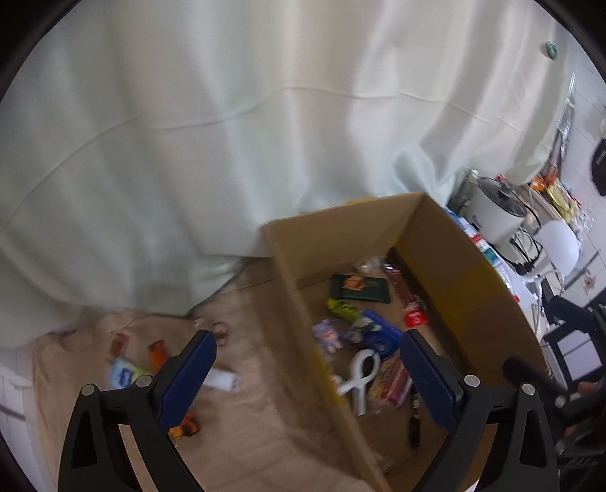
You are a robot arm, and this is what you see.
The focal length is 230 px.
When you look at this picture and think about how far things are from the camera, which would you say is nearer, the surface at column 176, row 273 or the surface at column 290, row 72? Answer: The surface at column 290, row 72.
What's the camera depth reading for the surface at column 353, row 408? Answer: 259 mm.
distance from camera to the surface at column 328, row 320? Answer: 336 mm.
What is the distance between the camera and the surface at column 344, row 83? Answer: 191 mm.
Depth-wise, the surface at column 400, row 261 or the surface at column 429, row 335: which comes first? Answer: The surface at column 429, row 335.
